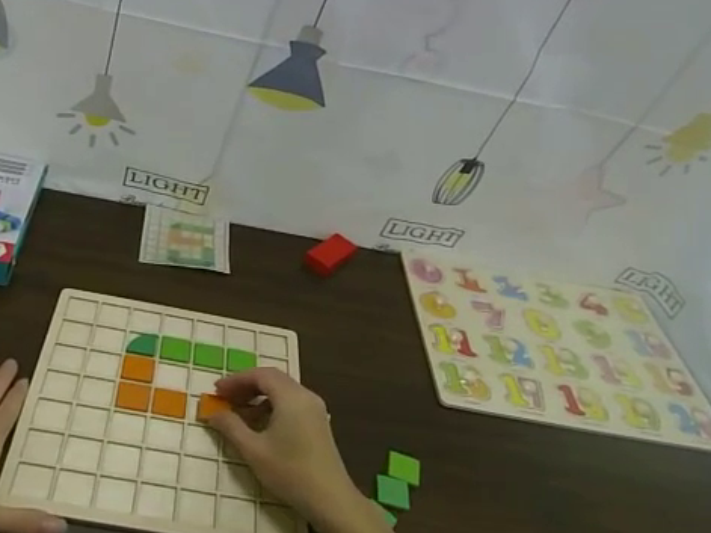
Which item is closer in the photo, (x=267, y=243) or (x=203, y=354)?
(x=203, y=354)

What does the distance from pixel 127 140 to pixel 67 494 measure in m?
0.379

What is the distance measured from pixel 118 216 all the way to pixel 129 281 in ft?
0.362

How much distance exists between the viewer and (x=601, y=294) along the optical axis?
0.944 metres

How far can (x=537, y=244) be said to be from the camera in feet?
2.921

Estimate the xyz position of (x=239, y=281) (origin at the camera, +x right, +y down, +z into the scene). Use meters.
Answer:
(-0.117, 0.018, 0.752)

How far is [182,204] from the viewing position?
0.803 m

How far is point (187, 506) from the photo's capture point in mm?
556

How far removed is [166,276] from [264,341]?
0.123 meters

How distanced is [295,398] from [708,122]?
498 millimetres

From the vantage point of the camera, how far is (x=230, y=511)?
0.566 m

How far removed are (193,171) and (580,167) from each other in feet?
1.294

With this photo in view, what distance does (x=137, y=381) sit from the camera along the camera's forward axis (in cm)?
61.5

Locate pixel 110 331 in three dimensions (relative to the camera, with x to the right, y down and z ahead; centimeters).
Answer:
(-21.6, 6.5, 64.8)

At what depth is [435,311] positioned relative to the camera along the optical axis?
814 millimetres

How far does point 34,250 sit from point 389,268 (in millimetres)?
382

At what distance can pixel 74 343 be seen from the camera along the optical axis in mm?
625

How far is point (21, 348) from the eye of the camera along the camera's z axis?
1.968 ft

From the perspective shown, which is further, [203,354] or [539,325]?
[539,325]

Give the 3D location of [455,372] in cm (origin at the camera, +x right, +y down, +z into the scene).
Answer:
(8.9, 10.7, 75.5)
